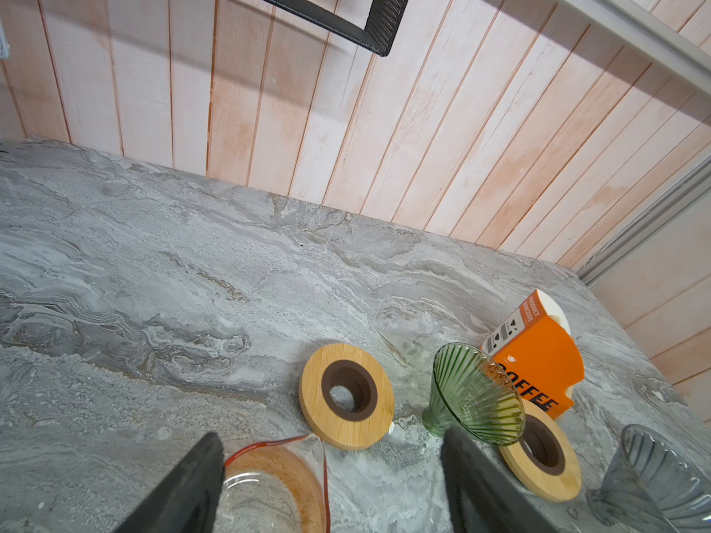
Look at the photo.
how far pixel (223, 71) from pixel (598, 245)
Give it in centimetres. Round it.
It comes to 88 cm.
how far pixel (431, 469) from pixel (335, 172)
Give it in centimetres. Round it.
It comes to 43 cm.
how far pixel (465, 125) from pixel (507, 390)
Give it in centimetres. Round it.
It comes to 40 cm.
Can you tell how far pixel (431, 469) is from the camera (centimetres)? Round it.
About 31 cm.
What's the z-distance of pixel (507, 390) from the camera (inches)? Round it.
That's 12 in.
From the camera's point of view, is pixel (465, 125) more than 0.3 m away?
yep
